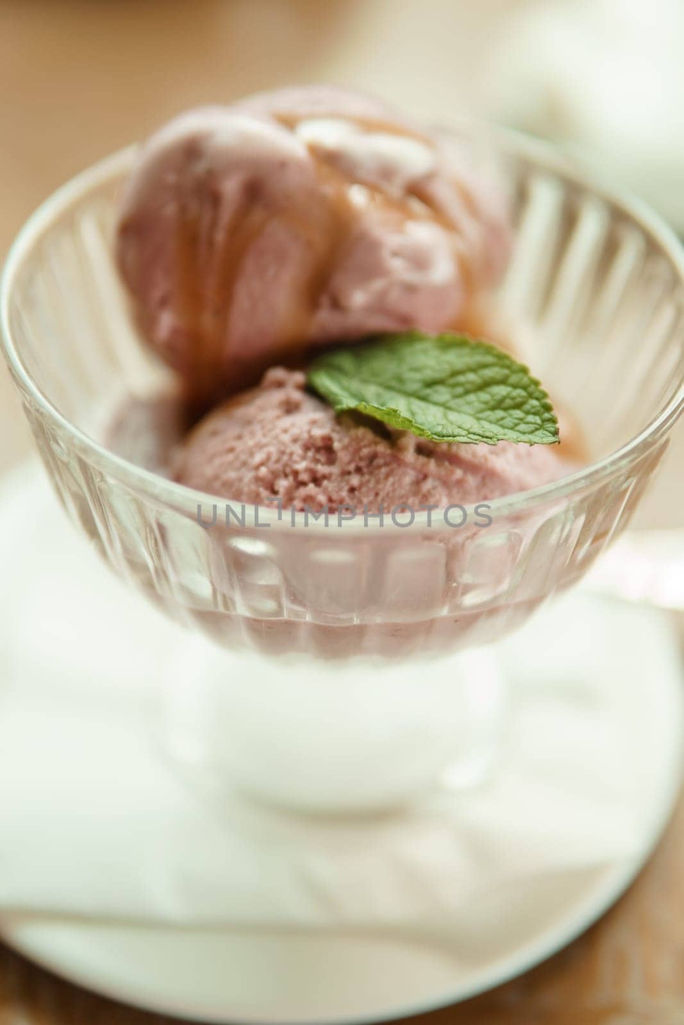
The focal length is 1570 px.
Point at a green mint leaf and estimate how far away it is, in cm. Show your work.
Position in the image: (437, 389)
Edges: (309, 366), (554, 413)
Size in the image = sqrt((554 - 309)^2 + (413 - 366)^2) = 249 px
Real size ≈ 3.4 cm
Depth = focal length * real size / size in the image = 1570 * 3.4 / 249 = 21.4 cm
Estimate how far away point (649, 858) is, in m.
0.241
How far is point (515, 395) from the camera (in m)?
0.210
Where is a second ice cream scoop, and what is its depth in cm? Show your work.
Position in the image: (299, 232)
Edges: (117, 256), (502, 204)
Size in the image = sqrt((502 - 117)^2 + (256 - 204)^2) = 388 px
Real size ≈ 5.5 cm
Depth = focal length * real size / size in the image = 1570 * 5.5 / 388 = 22.3 cm
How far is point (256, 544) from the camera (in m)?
0.194
